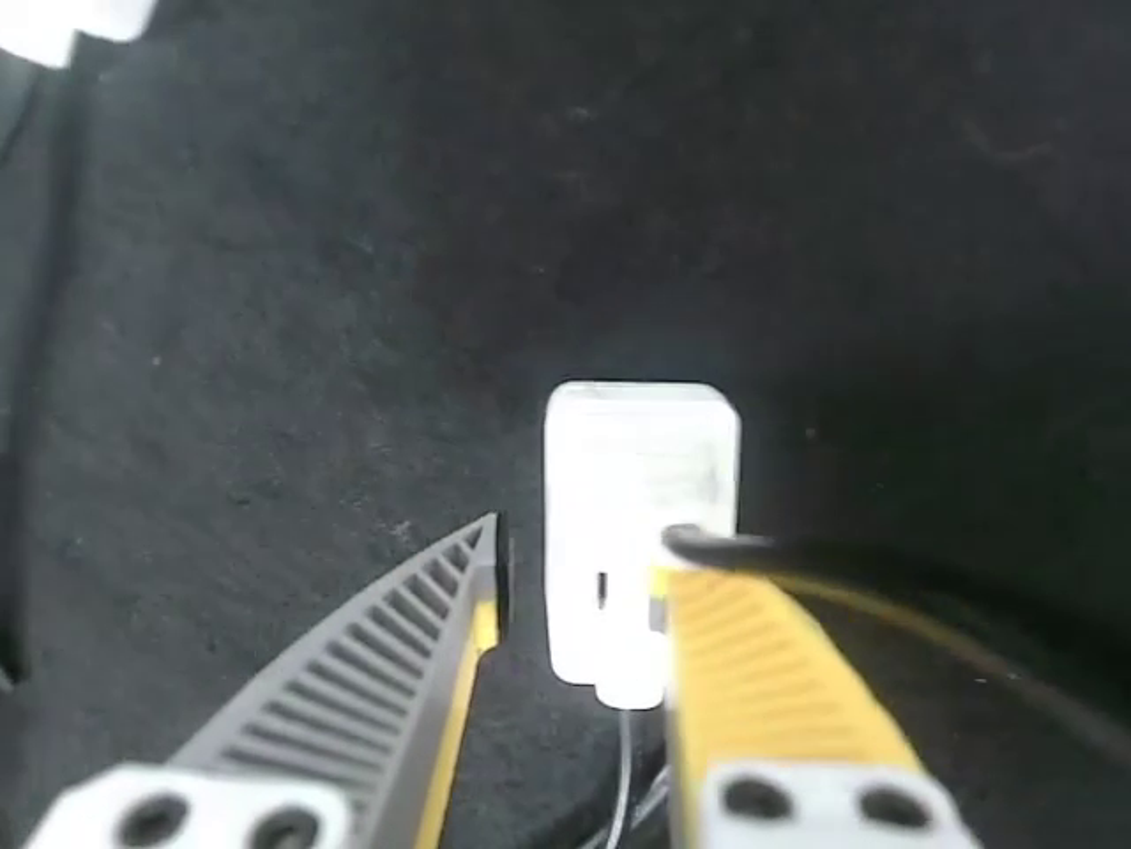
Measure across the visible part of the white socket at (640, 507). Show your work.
Real size ≈ 4.6 cm
Edge pixels: (637, 708), (643, 383)
Size in the image = sqrt((643 - 637)^2 + (708 - 383)^2) = 325 px
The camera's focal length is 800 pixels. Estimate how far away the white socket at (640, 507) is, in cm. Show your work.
Distance from the camera = focal length * real size / size in the image = 800 * 4.6 / 325 = 11.3 cm
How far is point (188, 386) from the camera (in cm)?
11.8
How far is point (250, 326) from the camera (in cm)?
11.5
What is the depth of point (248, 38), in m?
0.103
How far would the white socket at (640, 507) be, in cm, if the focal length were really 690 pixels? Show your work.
Distance from the camera = focal length * real size / size in the image = 690 * 4.6 / 325 = 9.8 cm
